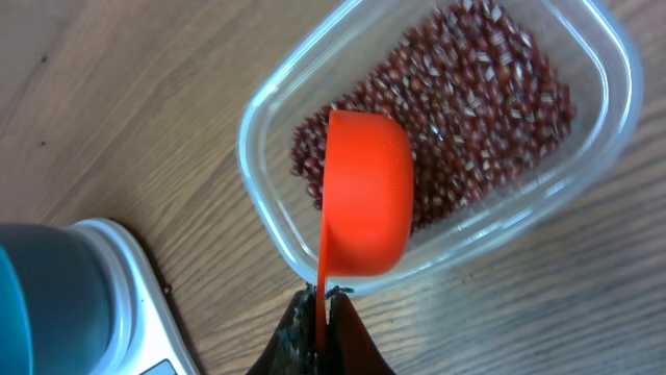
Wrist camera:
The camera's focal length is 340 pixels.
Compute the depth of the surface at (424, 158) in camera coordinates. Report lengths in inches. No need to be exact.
It's about 7 in away.
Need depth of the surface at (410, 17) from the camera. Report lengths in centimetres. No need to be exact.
Somewhere near 16 cm.
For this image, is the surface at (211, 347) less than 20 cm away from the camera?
No
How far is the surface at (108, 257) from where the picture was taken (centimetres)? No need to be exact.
It's about 29 cm away.
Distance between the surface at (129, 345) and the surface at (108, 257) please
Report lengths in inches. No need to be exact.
That's roughly 3 in.
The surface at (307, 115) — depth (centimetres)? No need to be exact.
It's roughly 20 cm from the lens.
